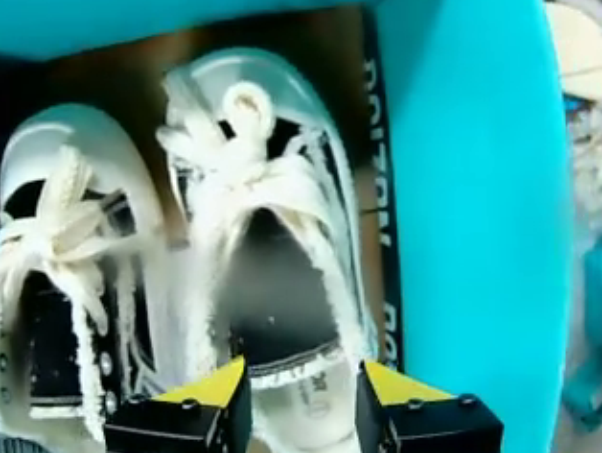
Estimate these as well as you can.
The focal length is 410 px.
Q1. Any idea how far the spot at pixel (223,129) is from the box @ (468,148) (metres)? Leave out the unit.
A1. 0.104

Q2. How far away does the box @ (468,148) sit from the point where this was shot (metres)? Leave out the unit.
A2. 0.158

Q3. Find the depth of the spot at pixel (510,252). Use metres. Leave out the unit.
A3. 0.142

